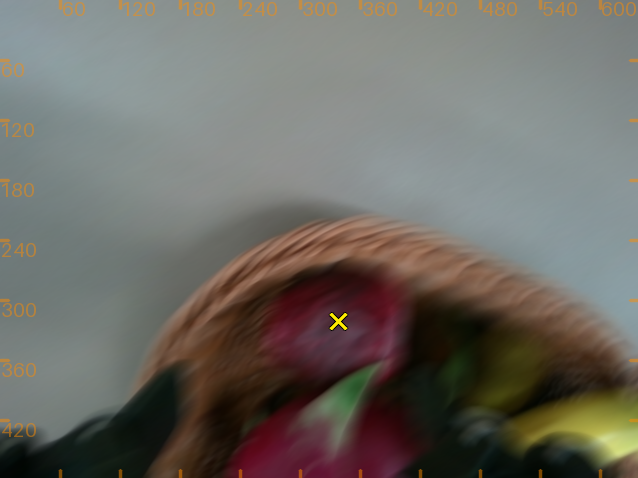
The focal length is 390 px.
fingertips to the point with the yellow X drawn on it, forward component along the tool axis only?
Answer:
around 41 mm
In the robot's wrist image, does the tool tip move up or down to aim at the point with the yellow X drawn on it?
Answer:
up
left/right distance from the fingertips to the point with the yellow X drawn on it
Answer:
19 mm to the right
